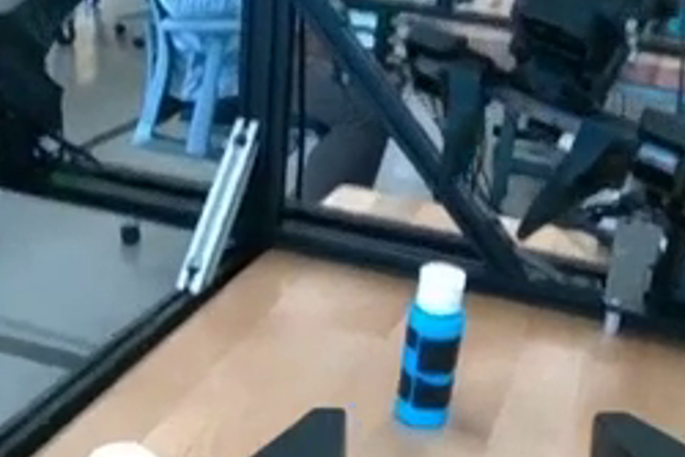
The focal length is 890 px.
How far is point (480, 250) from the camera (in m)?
0.728
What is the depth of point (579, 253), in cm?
81.5
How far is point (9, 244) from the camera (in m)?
2.660
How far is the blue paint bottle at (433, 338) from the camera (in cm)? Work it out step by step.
True size ~ 10.2 cm
Edges: (419, 425), (446, 263)
Size in the image = sqrt((446 - 419)**2 + (425 - 263)**2) = 164 px
Depth = focal length * true size / size in the image = 890 * 10.2 / 164 = 55.4 cm
